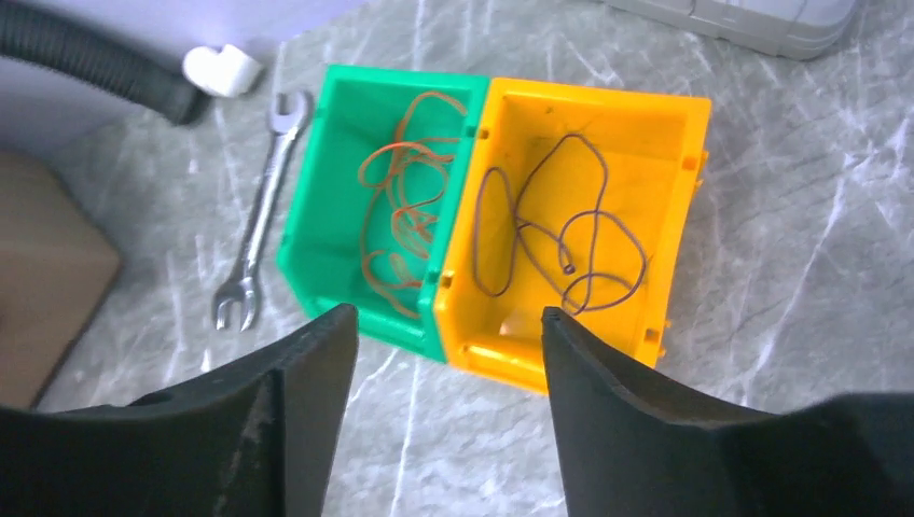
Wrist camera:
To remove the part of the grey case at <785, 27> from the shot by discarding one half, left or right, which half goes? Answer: right
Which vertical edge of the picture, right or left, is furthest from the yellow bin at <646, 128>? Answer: left
